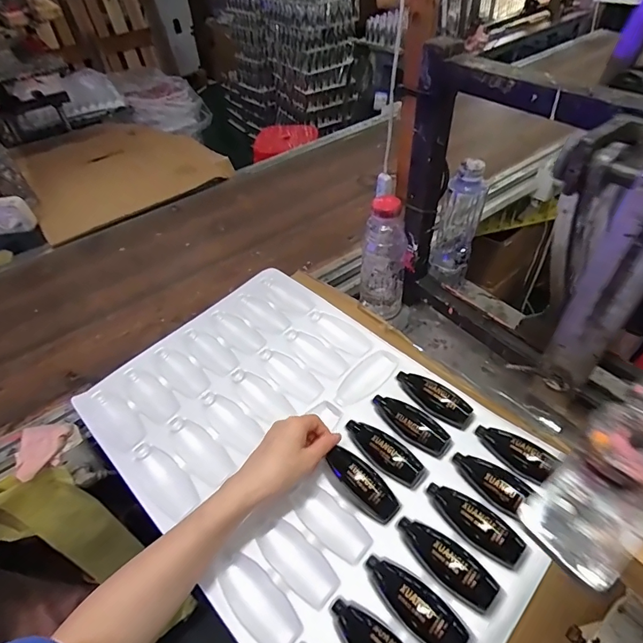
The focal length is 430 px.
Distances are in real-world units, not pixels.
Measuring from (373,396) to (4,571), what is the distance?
0.756 m

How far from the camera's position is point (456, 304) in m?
0.633

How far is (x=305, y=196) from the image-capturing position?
1070 mm

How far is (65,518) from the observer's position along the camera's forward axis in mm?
683

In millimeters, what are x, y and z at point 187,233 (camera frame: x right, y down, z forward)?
(-317, -209, 1006)

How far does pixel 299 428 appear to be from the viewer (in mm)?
460

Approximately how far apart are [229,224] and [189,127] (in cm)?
159.9

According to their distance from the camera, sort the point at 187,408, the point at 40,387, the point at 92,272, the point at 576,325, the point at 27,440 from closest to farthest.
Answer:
the point at 576,325 < the point at 187,408 < the point at 27,440 < the point at 40,387 < the point at 92,272

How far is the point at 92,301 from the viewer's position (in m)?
0.847

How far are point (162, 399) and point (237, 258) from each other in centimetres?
42.6

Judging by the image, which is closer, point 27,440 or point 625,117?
point 625,117

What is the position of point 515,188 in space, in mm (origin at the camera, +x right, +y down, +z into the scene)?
(477, -327, 1057)

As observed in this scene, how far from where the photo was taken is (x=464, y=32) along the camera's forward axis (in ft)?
6.024

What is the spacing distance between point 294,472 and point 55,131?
1.608 metres

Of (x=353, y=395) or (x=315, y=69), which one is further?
(x=315, y=69)

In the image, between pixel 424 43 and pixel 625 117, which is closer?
pixel 625 117

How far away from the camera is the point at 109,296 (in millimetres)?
856

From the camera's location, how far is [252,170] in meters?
1.196

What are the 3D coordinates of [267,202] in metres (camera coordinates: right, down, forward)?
(-0.134, -0.294, 1.051)

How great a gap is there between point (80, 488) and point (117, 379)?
190 mm

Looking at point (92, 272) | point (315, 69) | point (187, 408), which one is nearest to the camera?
point (187, 408)

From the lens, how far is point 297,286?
2.324 feet

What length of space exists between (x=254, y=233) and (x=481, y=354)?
572mm
